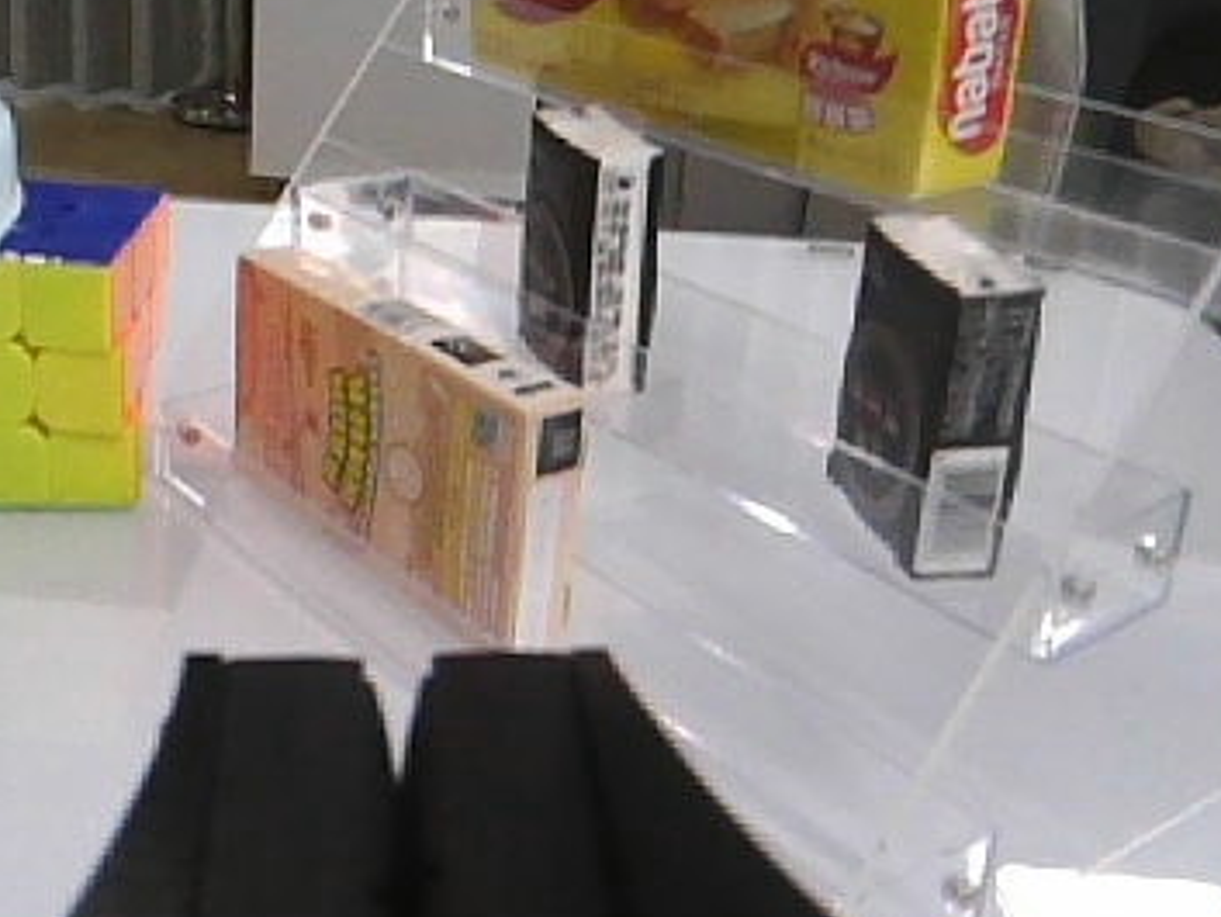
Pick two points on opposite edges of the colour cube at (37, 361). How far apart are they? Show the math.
True size ≈ 11.7 cm
Opposite edges: (25, 505), (53, 181)
Size in pixels = √((53 − 25)² + (505 − 181)²) = 325 px
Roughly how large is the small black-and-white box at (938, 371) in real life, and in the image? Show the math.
True size ≈ 8.4 cm
Opposite edges: (907, 567), (962, 226)
Size in pixels = √((962 − 907)² + (567 − 226)²) = 345 px
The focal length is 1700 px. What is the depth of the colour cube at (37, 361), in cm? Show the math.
Distance = focal length × true size / size in pixels = 1700 × 11.7 / 325 = 61.2 cm
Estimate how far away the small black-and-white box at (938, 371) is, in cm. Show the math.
Distance = focal length × true size / size in pixels = 1700 × 8.4 / 345 = 41.4 cm
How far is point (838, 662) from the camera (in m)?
0.518
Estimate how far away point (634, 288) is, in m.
0.498
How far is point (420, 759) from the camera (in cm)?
10.4
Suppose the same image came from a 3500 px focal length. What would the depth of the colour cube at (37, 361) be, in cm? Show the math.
Distance = focal length × true size / size in pixels = 3500 × 11.7 / 325 = 126.0 cm
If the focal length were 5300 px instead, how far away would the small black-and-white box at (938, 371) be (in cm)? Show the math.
Distance = focal length × true size / size in pixels = 5300 × 8.4 / 345 = 129.0 cm
